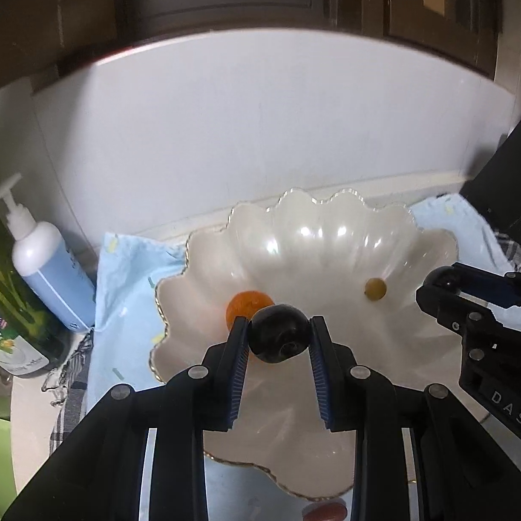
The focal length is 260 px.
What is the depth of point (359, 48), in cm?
19.8
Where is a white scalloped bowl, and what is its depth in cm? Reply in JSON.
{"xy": [324, 240], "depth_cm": 28.6}
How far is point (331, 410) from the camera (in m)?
0.07
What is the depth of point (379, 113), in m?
0.26
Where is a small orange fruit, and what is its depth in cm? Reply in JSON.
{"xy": [243, 303], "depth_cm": 21.3}
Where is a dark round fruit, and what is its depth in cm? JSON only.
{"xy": [279, 341], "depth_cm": 10.5}
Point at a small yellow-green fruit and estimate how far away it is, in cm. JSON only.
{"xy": [375, 289], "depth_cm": 24.3}
